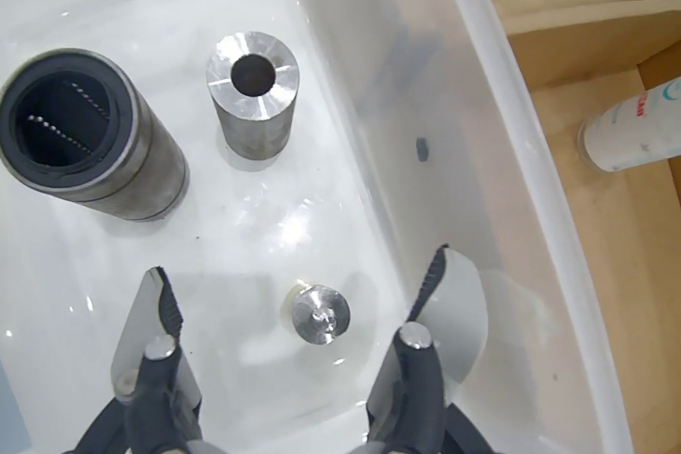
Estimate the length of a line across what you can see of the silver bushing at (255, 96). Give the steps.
True size ≈ 3.5 cm
Edge pixels: (211, 96), (296, 96)
Size in the image = 296 - 211 = 85 px
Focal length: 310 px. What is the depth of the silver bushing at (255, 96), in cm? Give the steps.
Distance = focal length · true size / size in the image = 310 · 3.5 / 85 = 12.8 cm
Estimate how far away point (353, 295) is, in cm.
18.1
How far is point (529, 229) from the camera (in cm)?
8.9
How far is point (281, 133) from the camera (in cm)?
15.2
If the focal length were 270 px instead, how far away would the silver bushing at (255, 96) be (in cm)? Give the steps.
Distance = focal length · true size / size in the image = 270 · 3.5 / 85 = 11.1 cm
